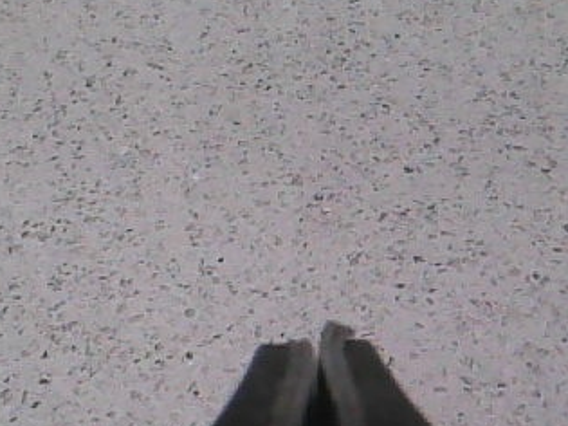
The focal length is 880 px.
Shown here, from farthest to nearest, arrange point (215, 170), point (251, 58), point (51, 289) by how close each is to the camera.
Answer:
1. point (251, 58)
2. point (215, 170)
3. point (51, 289)

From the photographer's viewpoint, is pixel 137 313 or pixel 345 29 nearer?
pixel 137 313

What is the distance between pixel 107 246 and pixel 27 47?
9.3cm

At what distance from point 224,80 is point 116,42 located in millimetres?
45

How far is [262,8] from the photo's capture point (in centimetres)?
33.1

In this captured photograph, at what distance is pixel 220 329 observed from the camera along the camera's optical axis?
257 mm

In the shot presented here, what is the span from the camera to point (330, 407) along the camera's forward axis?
0.098 metres

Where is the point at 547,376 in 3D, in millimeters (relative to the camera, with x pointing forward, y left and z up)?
(247, -74, -46)

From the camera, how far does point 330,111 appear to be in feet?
0.988

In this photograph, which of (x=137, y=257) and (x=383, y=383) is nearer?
(x=383, y=383)

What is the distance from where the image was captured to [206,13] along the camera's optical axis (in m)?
0.330

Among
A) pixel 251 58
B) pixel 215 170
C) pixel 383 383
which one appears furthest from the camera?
pixel 251 58

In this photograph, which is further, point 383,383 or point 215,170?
point 215,170

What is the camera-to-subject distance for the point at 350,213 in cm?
27.8

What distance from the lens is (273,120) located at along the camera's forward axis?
0.984 ft

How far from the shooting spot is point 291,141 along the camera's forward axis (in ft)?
0.965

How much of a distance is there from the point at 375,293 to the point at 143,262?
0.071 metres

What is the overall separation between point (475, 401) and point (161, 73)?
156 mm

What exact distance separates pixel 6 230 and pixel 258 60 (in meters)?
0.104

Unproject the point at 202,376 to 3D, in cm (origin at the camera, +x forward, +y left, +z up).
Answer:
(24.9, 2.3, -4.6)

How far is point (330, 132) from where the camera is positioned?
0.296 m

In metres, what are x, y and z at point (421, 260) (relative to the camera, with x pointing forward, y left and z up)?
(0.267, -0.042, -0.015)

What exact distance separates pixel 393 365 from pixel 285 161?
0.079m
